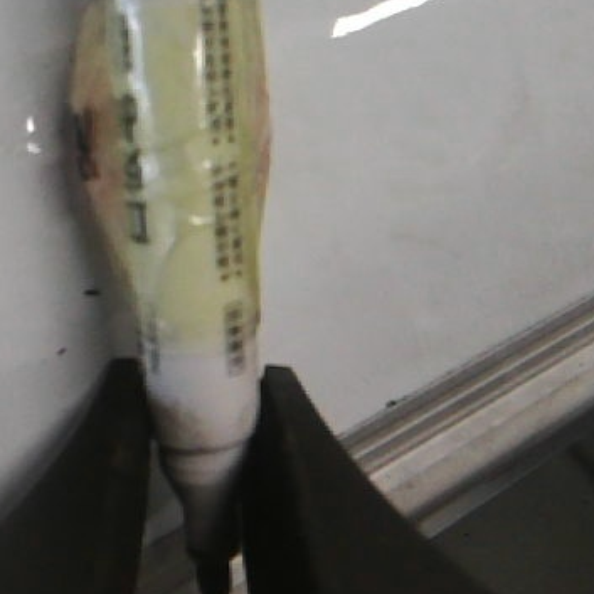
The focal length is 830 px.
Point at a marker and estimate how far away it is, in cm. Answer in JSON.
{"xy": [170, 98], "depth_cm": 8.5}
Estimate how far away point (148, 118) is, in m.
0.09
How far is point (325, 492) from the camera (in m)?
0.08
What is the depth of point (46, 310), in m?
0.12
